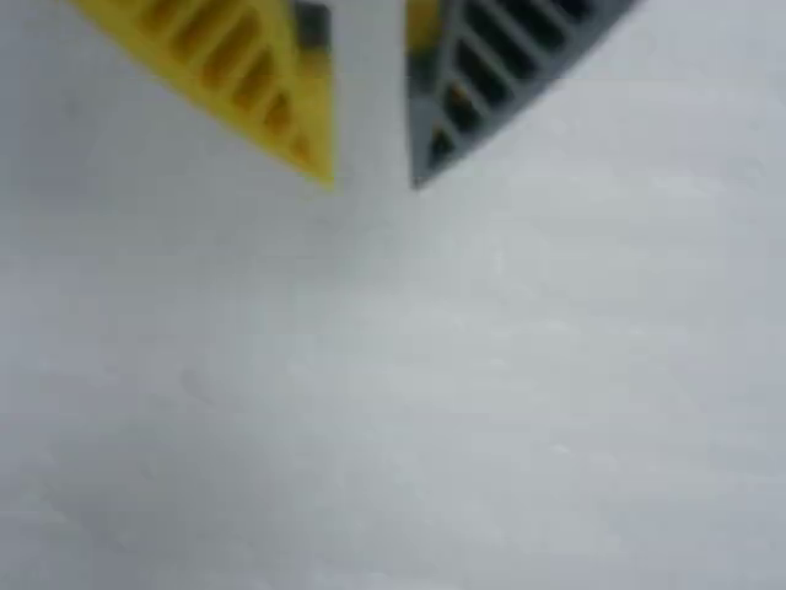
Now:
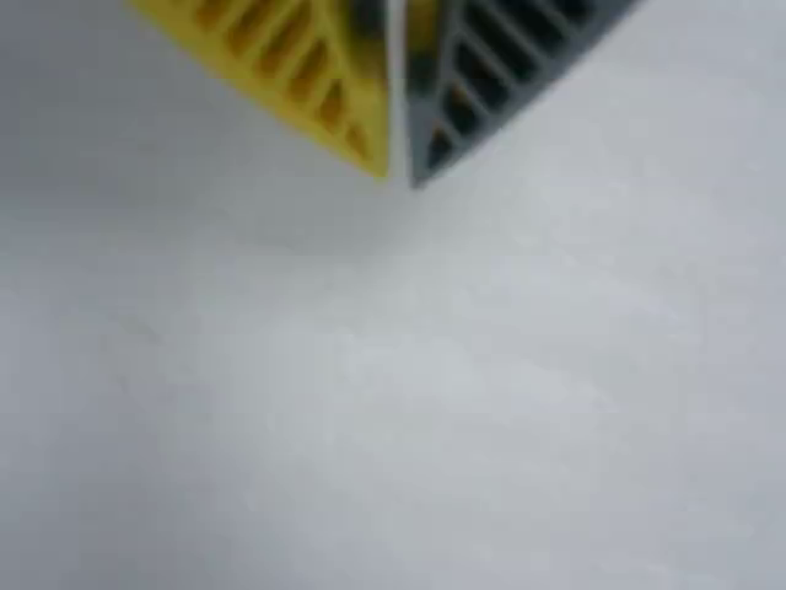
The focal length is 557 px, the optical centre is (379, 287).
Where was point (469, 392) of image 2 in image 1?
[414, 481]
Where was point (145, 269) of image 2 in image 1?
[123, 397]
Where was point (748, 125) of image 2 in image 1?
[626, 227]
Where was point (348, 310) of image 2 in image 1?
[303, 417]
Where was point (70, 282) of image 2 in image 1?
[56, 415]
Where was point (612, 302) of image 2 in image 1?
[528, 388]
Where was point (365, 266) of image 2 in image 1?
[316, 375]
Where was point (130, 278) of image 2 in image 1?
[110, 407]
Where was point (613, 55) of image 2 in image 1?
[510, 178]
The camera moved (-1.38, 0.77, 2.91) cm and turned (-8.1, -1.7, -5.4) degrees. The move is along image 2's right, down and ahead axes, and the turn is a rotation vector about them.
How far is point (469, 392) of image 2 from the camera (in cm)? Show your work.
Match in image 1: (414, 481)
Lens distortion: small
With the camera's turn undone = (414, 481) rotated by (8.1, 1.7, 5.4) degrees = (415, 400)
Parallax in x = 415 − 469 = -54 px
Pixels from centre = 415 − 379 = 36 px
Depth = (focal length × move right − pixels from centre × move ahead) / parallax = (557 × (-1.38) − 36 × 2.91) / (-54) = (-768.66 − 104.76) / (-54) = -873.42 / (-54) = 16.2 cm
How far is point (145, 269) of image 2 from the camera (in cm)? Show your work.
Match in image 1: (123, 397)
Lens distortion: small
With the camera's turn undone = (123, 397) rotated by (8.1, 1.7, 5.4) degrees = (141, 293)
Parallax in y = 293 − 269 = 24 px
Pixels from centre = 293 − 287 = 6 px
Depth = (focal length × move down − pixels from centre × move ahead) / parallax = (557 × 0.77 − 6 × 2.91) / 24 = (428.89 − 17.46) / 24 = 411.43 / 24 = 17.1 cm
